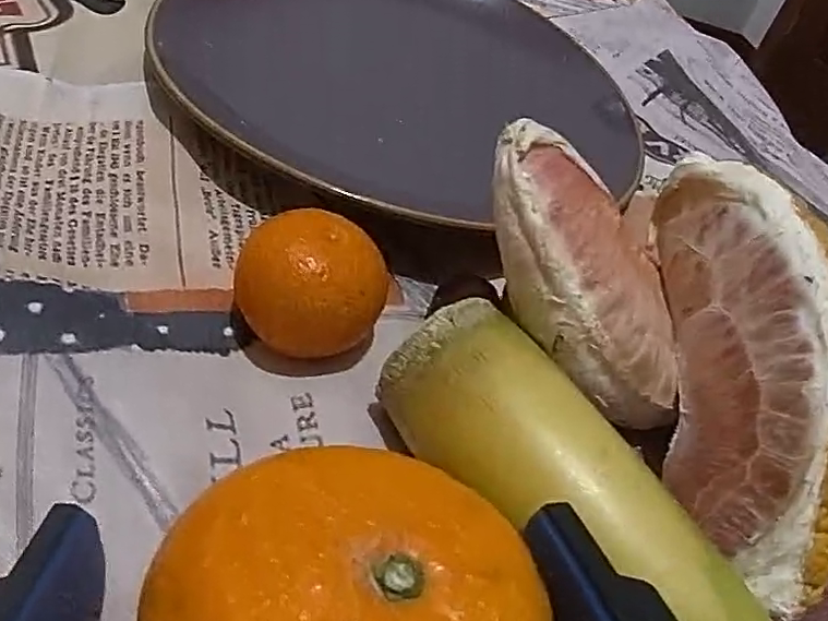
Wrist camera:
### Thinking about the smaller mandarin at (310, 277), would the dark plate at (370, 74) need to go farther away from the camera or closer to the camera to end up in the same spot?
Closer

### in the frame, does the dark plate at (370, 74) sit left or right of the peeled pomelo segment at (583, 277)?
Left

### Given that the smaller mandarin won't move, must the peeled pomelo segment go left or right to reach it?
Left

### If the robot picked up the peeled pomelo segment and set it down at the dark plate at (370, 74), would the object move farther from the camera or closer to the camera?
Farther

